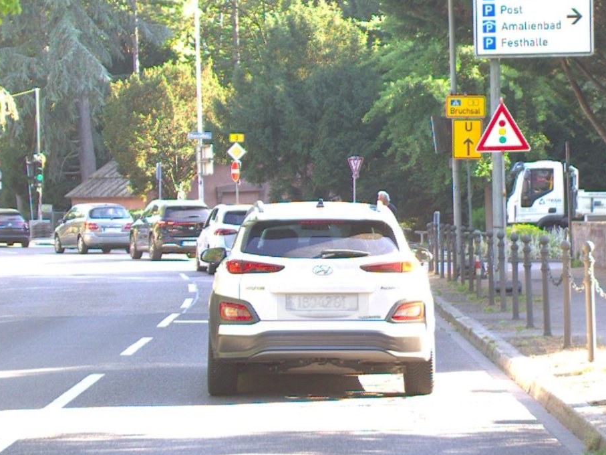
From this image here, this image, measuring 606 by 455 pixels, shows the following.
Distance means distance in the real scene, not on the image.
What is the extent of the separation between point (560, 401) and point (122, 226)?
53.7m

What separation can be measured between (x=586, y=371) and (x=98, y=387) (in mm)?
4068

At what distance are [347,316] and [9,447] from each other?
4240 mm

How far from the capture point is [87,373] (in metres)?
20.5

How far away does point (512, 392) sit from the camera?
1835 centimetres

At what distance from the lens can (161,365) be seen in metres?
21.5

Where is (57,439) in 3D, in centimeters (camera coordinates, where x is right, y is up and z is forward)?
(-155, -133, 1443)

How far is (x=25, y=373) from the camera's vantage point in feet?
68.3

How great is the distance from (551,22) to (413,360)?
719 inches

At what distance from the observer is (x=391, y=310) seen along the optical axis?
17.8 meters

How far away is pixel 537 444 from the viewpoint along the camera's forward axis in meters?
14.5

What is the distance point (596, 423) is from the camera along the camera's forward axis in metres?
15.5

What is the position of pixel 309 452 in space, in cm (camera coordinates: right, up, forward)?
(4, -136, 1389)

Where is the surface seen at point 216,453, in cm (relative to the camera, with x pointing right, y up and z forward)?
(-53, -136, 1389)

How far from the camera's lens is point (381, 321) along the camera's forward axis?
58.2 feet

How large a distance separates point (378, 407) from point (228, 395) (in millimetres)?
1699

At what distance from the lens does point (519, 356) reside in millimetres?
21958
